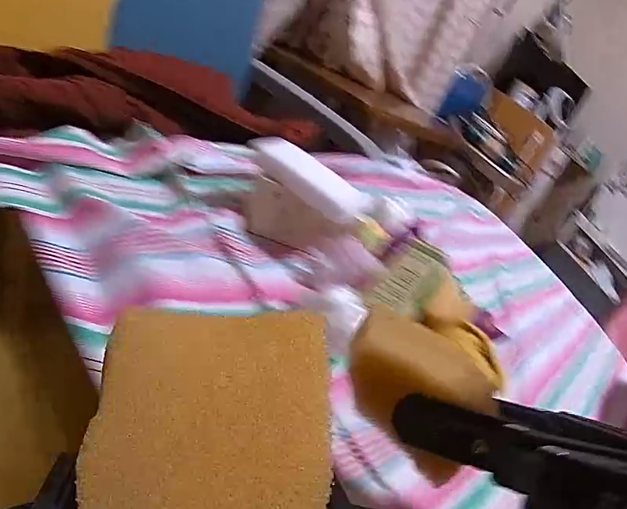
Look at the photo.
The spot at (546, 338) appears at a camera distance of 1.9 ft.
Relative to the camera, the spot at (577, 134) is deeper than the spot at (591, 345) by 6.1 ft.
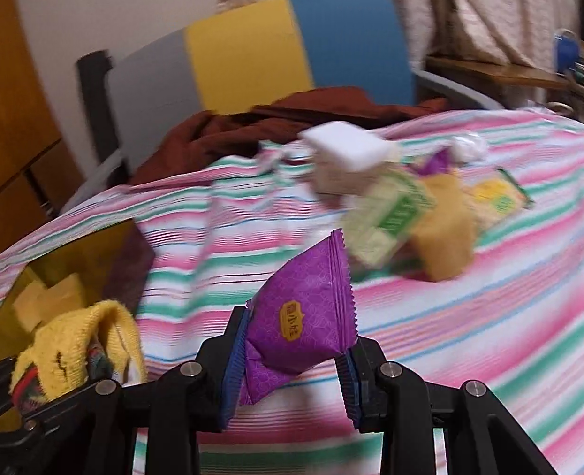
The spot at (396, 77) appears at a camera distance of 2.8 ft.
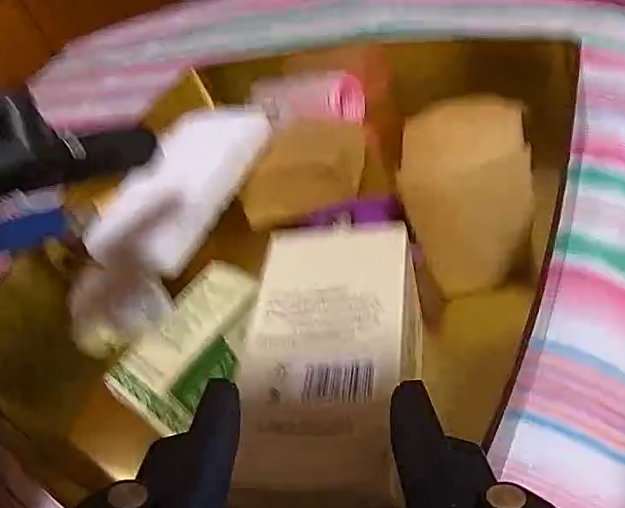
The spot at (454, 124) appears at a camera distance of 0.7 ft.
